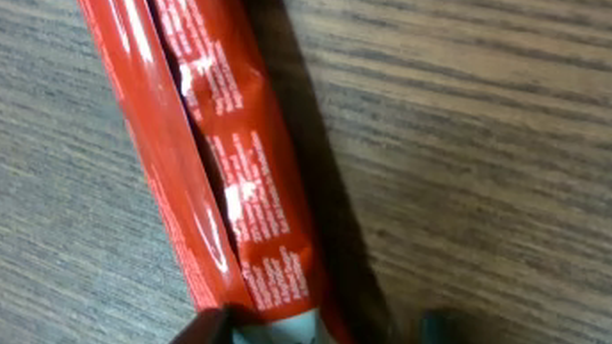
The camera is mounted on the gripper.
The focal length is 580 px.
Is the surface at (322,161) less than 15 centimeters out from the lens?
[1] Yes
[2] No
1
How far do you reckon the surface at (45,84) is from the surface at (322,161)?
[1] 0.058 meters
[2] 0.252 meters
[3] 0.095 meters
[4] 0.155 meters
1
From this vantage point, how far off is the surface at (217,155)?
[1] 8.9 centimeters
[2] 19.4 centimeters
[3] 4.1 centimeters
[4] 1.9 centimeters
1
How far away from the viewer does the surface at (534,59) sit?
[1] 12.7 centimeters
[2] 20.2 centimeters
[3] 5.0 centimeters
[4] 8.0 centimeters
4
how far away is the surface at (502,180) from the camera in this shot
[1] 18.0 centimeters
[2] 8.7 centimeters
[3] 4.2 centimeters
2
